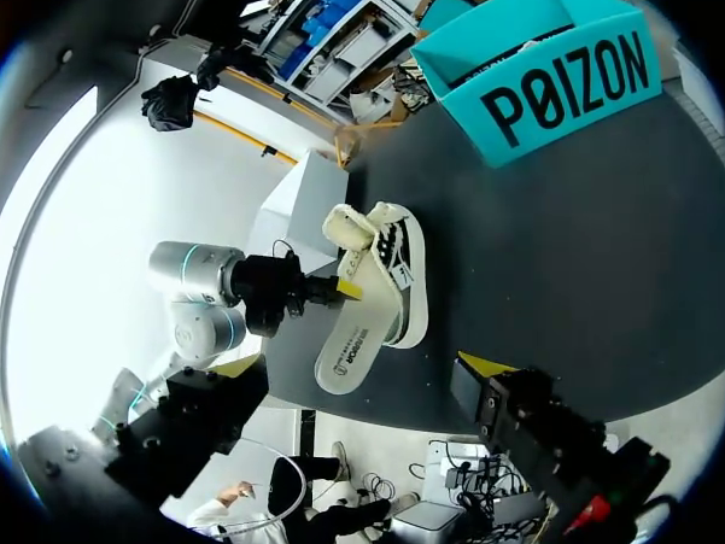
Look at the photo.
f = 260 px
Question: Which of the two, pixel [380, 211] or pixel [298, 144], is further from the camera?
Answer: pixel [298, 144]

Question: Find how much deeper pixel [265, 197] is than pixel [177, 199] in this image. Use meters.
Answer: 0.52m

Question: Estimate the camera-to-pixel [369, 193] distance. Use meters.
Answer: 0.60m

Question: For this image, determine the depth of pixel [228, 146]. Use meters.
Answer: 1.75m

